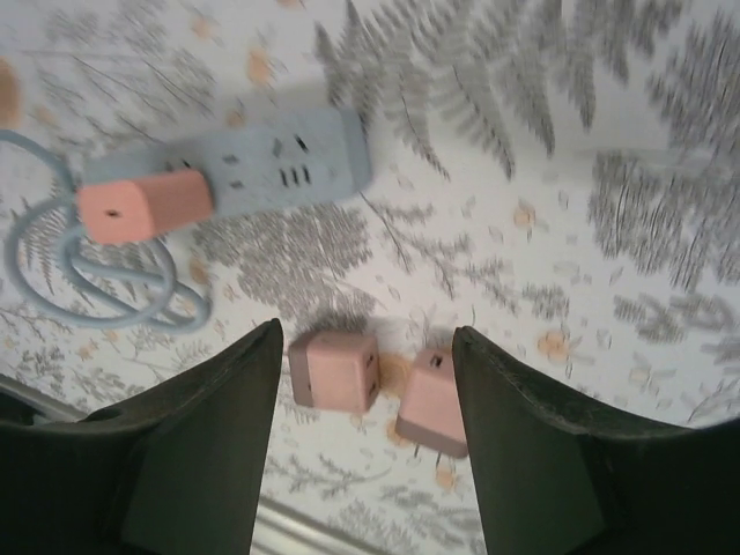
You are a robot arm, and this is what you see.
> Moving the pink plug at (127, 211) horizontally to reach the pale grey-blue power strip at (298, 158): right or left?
Right.
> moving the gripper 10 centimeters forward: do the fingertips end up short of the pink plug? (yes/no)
No.
